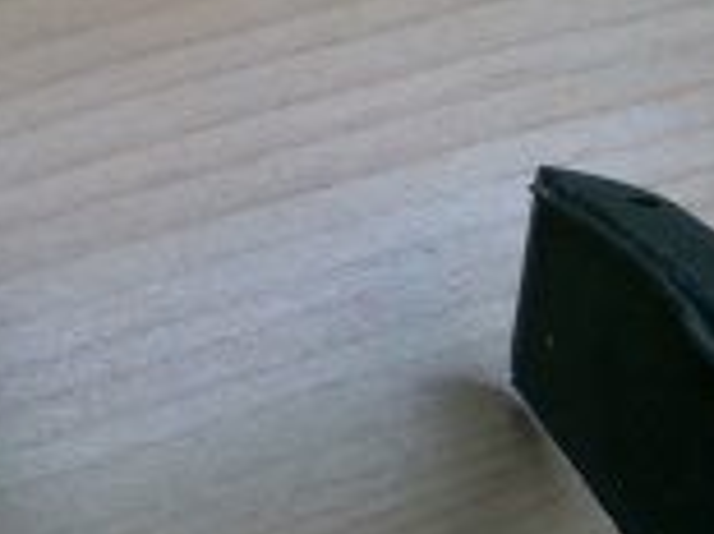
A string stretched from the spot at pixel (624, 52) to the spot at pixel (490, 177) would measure 3 cm.
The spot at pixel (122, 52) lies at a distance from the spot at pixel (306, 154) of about 3 cm.
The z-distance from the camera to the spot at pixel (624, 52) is 15 cm.
